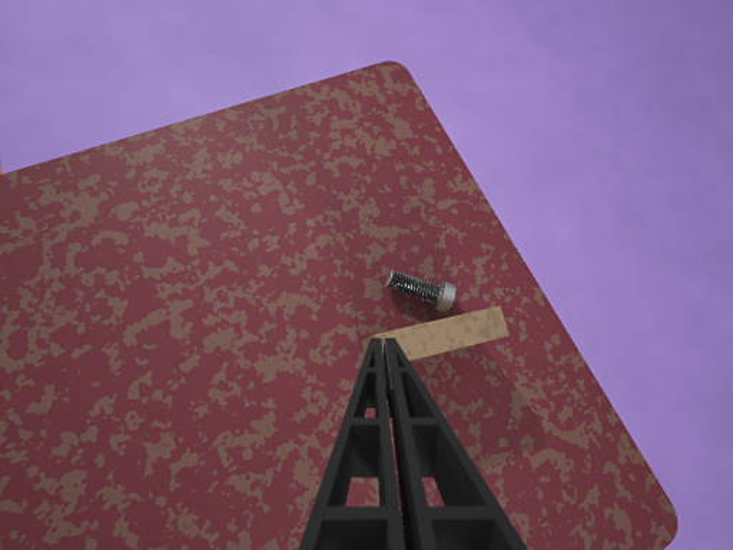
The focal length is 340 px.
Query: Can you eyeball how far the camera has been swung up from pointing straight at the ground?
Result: 17°.
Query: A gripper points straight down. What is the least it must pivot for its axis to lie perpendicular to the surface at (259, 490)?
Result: 0°.
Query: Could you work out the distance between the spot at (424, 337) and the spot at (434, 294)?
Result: 4.8 cm.
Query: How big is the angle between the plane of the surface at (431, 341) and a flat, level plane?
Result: 0°.
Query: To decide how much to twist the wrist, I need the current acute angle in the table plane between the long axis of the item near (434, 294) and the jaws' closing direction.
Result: 17°.
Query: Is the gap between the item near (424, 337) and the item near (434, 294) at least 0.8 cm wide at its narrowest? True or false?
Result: False.
